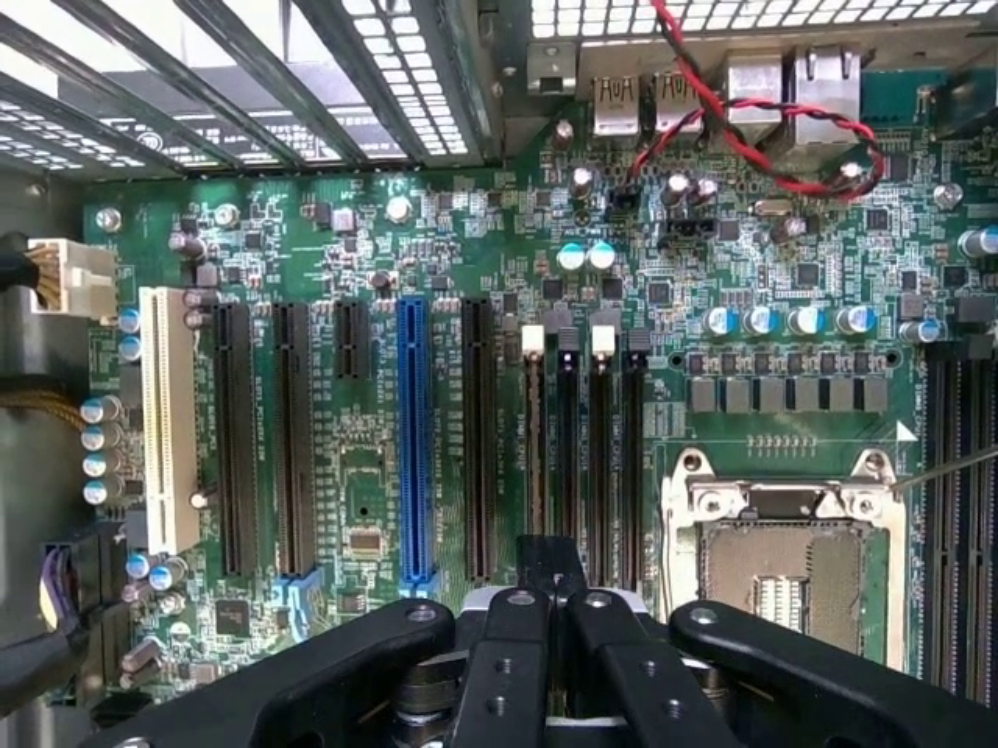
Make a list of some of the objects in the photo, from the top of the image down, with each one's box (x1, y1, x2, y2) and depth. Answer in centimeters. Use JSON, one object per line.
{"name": "green motherboard", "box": [84, 73, 998, 698], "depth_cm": 17.9}
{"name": "white power connector", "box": [28, 238, 117, 324], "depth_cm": 19.0}

